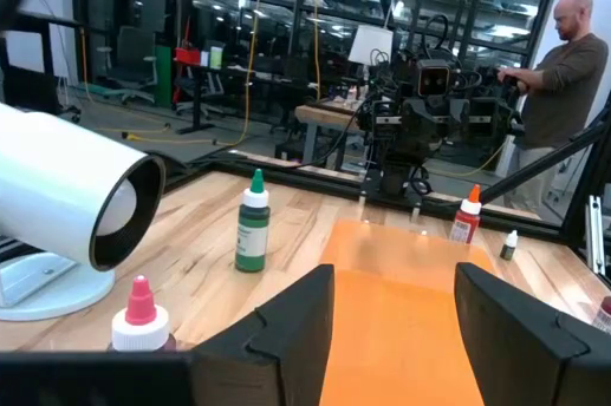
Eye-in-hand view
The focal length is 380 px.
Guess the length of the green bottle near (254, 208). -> 12.2cm.
